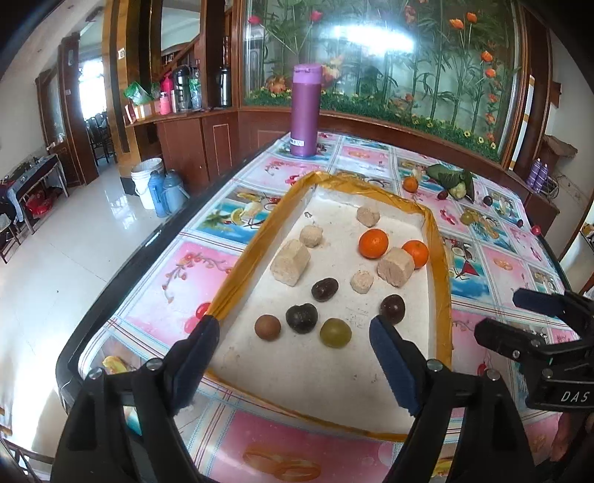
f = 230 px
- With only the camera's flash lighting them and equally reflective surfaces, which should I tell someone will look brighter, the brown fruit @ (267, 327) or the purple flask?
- the brown fruit
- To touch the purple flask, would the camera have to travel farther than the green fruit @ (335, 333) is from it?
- yes
